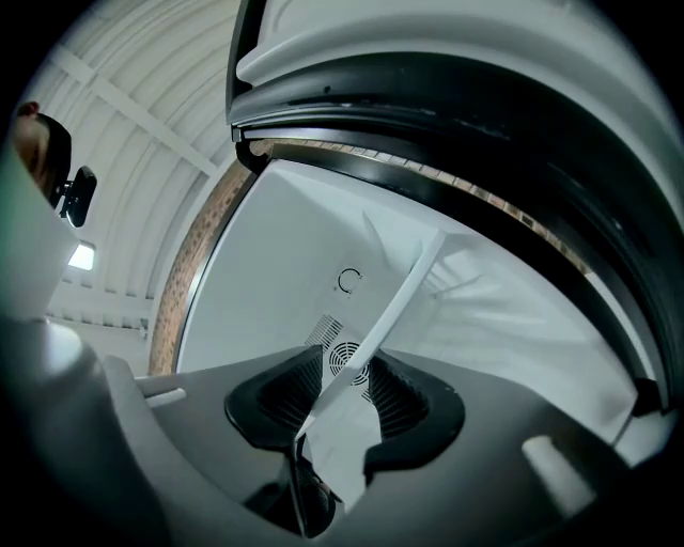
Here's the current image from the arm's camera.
* **estimated depth of the spot at x=232, y=224:** 130 mm
* **the spot at x=292, y=327 distance from viewpoint:** 281 mm
* **measured distance the spot at x=268, y=280 to the spot at x=292, y=327:** 129 mm
* **estimated depth of the spot at x=224, y=230:** 131 mm
* **range the spot at x=221, y=356 to the spot at x=232, y=224:** 183 mm
* **depth reading for the spot at x=321, y=291:** 300 mm
* **the spot at x=206, y=340 depth estimate:** 154 mm
